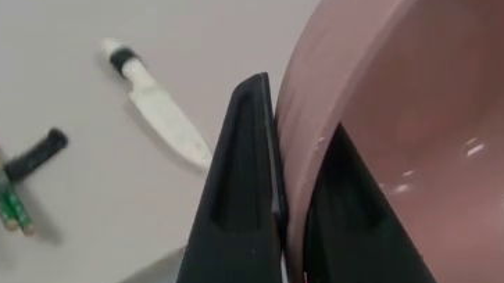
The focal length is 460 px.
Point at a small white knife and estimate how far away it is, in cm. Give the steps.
Position in the image: (164, 115)
Edges: (142, 115), (168, 94)
Span in pixels = sqrt((168 - 142)^2 + (115 - 94)^2) = 33 px
True span ≈ 2.8 cm
Depth = focal length * true span / span in pixels = 460 * 2.8 / 33 = 39.0 cm
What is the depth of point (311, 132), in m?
0.076
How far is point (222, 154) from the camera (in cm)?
8.7
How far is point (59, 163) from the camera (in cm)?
33.8
